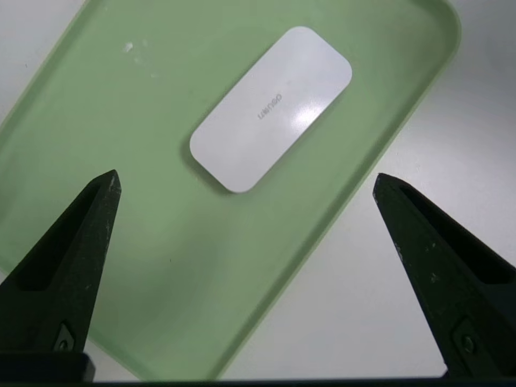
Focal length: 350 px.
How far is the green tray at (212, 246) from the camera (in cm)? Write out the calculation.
Physical size ≈ 27.1 cm
Opposite edges: (68, 29), (334, 219)
Apparent size = √((334 − 68)² + (219 − 29)²) = 327 px
Depth = focal length × physical size / apparent size = 350 × 27.1 / 327 = 29.0 cm
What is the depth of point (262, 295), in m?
0.279
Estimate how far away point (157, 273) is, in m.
0.287
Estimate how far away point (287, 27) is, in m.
0.281
